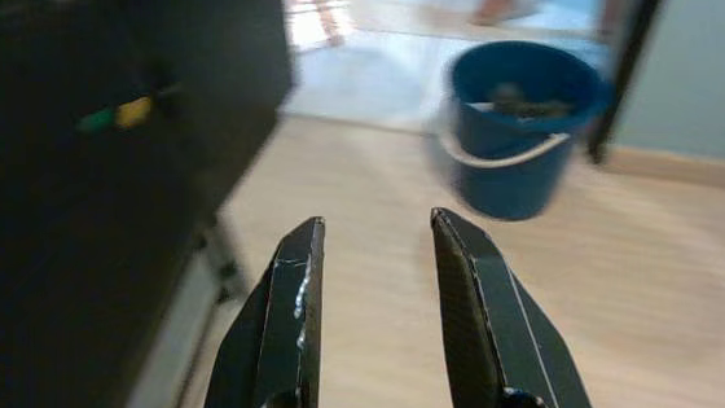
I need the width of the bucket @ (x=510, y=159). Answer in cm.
23.3 centimetres.

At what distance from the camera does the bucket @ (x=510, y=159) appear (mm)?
893 millimetres.

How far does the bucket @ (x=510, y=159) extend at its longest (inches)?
13.2 inches.

